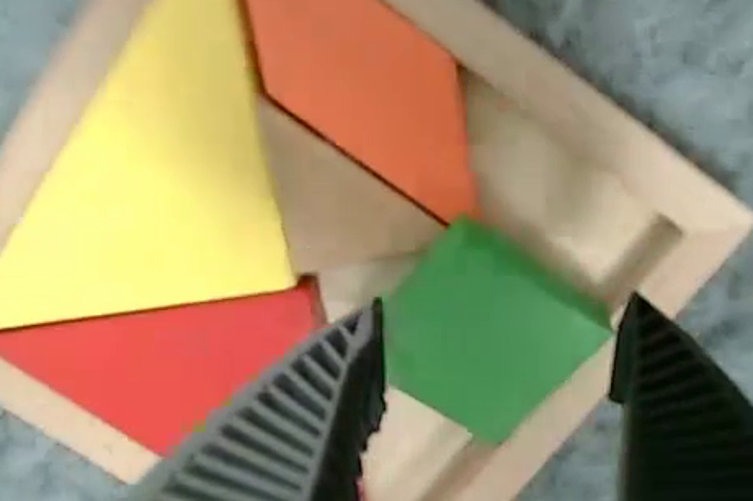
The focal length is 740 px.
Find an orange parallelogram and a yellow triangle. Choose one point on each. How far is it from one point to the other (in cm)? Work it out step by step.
Orange parallelogram: at (355, 61), depth ≈ 13.0 cm
Yellow triangle: at (142, 175), depth ≈ 13.6 cm
Offset across the image ≈ 4.5 cm
Depth offset = 13.6 - 13.0 = 0.6 cm
Distance = √(offset across the image² + depth offset²) = √(4.5² + 0.6²) = 4.5 cm
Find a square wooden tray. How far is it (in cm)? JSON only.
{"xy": [688, 242], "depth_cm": 13.9}
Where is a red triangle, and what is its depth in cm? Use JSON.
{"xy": [159, 361], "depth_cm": 14.6}
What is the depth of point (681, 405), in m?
0.099
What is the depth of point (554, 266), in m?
0.144
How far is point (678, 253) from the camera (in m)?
0.140
